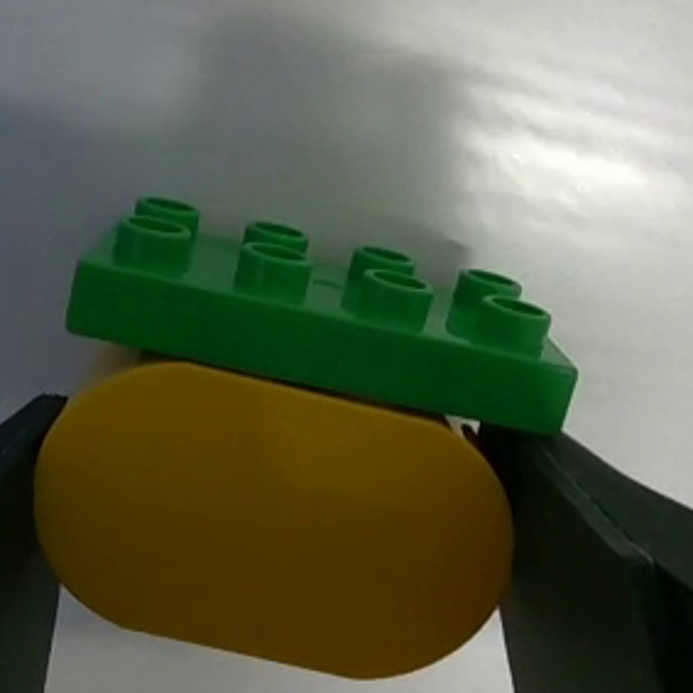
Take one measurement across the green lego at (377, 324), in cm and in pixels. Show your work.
True size ≈ 6.2 cm
Edges: (83, 258), (575, 369)
Size in the image = √((575 − 83)² + (369 − 258)²) = 504 px
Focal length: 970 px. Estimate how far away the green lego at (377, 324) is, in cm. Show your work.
Distance from the camera = focal length × true size ÷ size in the image = 970 × 6.2 ÷ 504 = 11.9 cm
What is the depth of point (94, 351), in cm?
15.8
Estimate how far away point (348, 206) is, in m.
0.154
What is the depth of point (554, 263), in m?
0.157
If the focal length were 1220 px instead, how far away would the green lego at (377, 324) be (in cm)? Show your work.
Distance from the camera = focal length × true size ÷ size in the image = 1220 × 6.2 ÷ 504 = 15.0 cm
